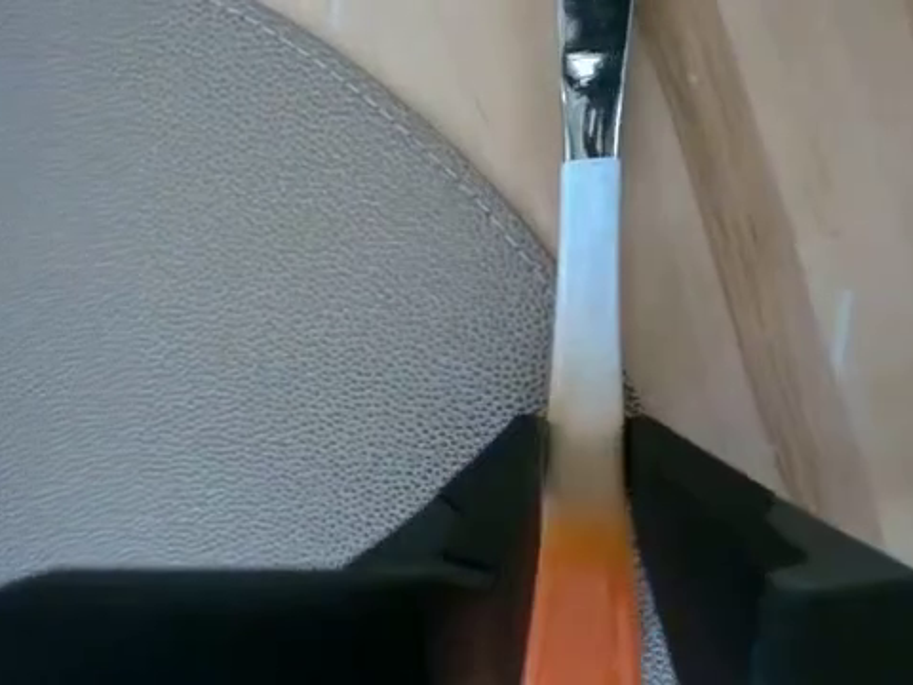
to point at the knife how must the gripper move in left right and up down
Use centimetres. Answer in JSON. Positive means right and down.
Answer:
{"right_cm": -0.1, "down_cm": 2.8}
